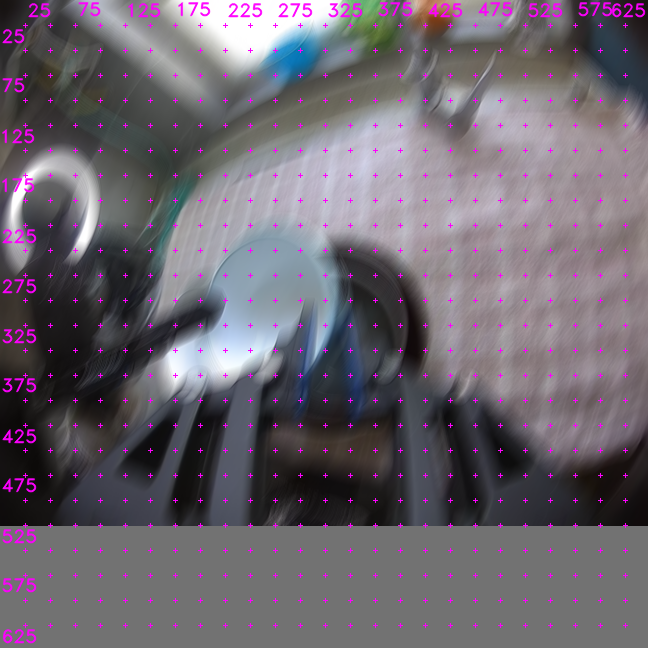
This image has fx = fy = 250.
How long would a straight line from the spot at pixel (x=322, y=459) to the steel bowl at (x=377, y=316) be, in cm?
Straight line: 18.0 cm.
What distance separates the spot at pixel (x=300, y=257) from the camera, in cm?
15.8 cm, roughly.
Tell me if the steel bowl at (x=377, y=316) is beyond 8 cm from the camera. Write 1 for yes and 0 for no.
1
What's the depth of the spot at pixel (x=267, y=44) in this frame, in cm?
About 42.2 cm from the camera.
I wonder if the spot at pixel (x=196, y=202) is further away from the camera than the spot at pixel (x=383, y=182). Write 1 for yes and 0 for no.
1
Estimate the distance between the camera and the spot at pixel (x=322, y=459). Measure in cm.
It's 20.0 cm away.
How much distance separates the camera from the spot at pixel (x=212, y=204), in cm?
Estimated at 45.7 cm.
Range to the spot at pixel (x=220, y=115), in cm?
Looks like 49.8 cm.
